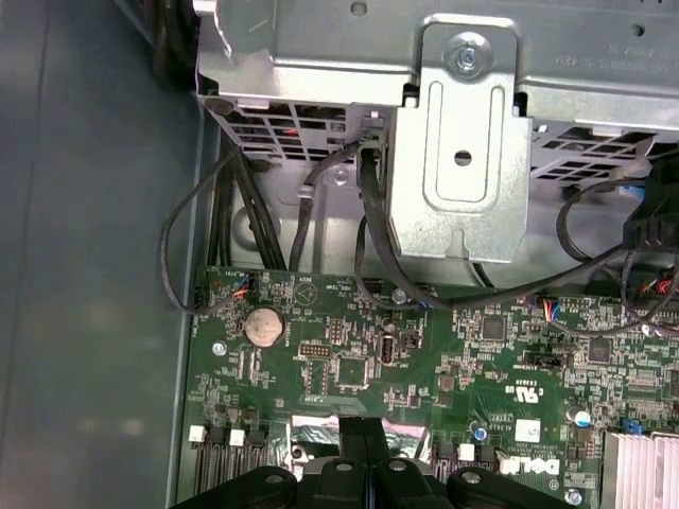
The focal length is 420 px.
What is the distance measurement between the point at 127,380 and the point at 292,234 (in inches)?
4.59

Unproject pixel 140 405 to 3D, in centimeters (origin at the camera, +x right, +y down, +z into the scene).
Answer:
(-8.4, 6.3, 17.9)

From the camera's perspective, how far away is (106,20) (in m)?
0.130

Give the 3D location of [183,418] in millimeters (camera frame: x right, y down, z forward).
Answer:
(-83, 86, 226)

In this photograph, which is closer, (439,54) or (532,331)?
(439,54)

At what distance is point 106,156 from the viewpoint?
135 mm

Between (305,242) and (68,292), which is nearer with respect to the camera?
(68,292)

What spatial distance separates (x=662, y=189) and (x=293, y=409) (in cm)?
19.9

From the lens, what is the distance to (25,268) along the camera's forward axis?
10.1 cm

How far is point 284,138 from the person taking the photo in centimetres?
20.0

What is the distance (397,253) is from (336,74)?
68 mm

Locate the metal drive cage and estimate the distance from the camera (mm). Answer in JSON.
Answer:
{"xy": [455, 139], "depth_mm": 147}

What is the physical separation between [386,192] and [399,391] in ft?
0.386

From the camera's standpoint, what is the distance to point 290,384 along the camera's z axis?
22.6 centimetres

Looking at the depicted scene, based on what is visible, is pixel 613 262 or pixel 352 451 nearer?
pixel 352 451

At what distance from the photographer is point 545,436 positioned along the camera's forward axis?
22.3 centimetres

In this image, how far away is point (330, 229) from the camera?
0.798ft

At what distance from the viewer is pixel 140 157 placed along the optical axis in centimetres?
16.0
